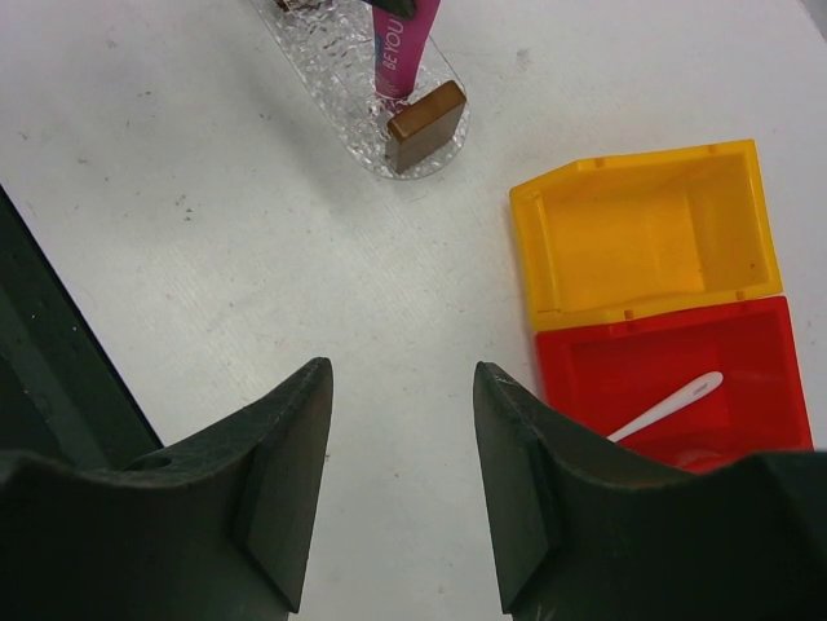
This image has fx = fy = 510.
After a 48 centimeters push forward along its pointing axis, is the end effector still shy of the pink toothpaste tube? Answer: no
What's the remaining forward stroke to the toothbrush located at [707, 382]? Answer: 14.8 centimeters
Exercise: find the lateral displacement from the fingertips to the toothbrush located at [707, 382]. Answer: 25.5 centimeters to the right
